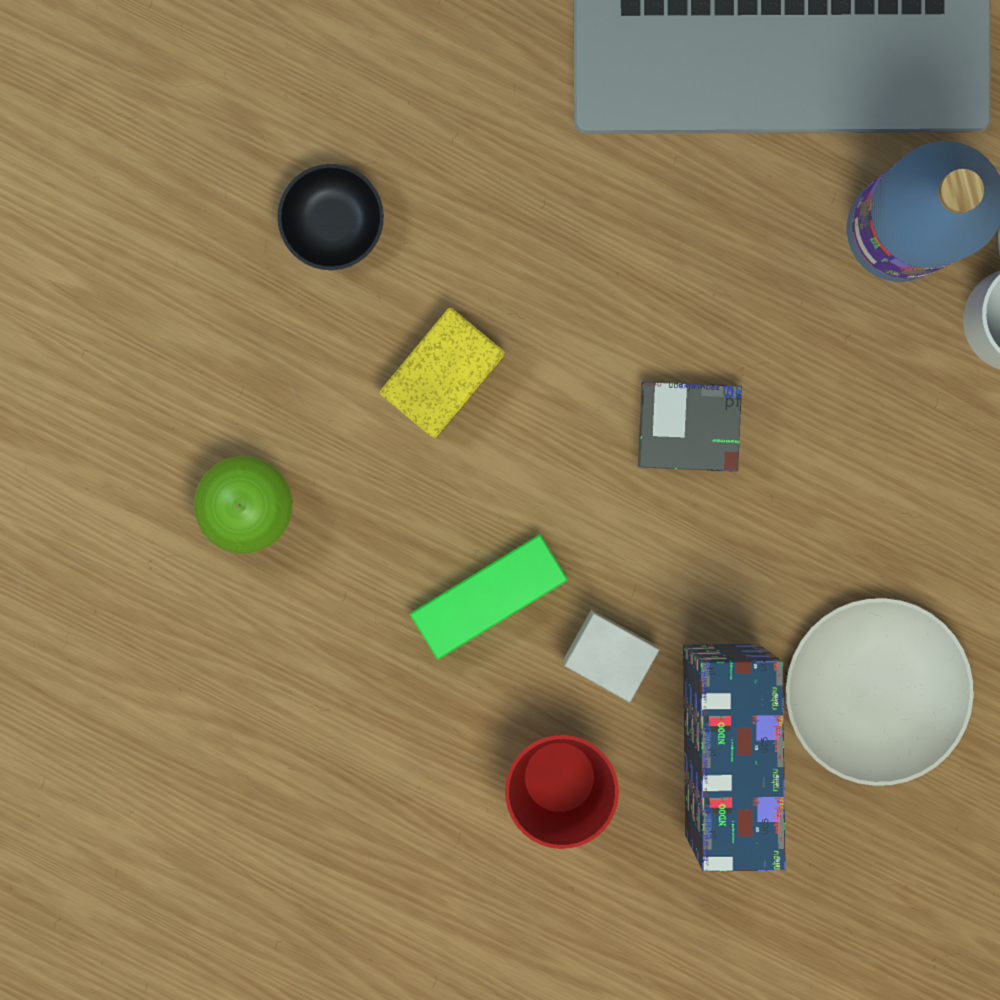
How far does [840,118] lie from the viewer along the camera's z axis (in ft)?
7.412

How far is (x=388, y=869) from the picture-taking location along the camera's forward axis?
7.477ft

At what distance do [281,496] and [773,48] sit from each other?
21.26 inches

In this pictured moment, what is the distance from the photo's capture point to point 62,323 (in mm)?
2275

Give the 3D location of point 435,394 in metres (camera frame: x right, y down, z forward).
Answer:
(-0.052, -0.085, 2.239)

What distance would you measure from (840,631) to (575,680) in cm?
22.0

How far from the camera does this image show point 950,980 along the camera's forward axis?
2.279m

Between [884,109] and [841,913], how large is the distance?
2.157 ft

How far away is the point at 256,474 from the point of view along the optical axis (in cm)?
221.2

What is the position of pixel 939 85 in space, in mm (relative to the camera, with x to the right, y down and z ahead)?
(357, -337, 2259)

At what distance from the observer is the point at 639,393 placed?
7.461 ft

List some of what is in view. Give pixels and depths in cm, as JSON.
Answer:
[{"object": "bowl", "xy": [330, 217], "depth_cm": 226.9}]

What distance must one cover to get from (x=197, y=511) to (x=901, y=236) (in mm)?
603

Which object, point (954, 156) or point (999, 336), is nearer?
point (954, 156)

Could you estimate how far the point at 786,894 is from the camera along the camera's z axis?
227.8 cm

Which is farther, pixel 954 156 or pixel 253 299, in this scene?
pixel 253 299

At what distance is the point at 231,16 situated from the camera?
227.1 cm
